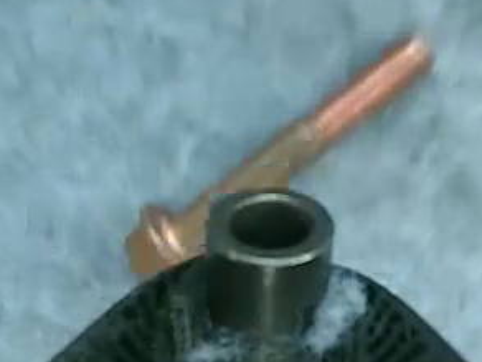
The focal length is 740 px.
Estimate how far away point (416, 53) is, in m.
0.148
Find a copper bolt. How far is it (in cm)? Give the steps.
Pixel: (314, 121)
Opposite edges: (129, 258), (431, 60)
Size in pixels = √((431 - 129)² + (258 - 60)²) = 361 px
True size ≈ 7.5 cm
Depth = focal length · true size / size in pixels = 740 · 7.5 / 361 = 15.4 cm
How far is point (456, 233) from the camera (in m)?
0.161
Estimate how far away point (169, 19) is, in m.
0.156
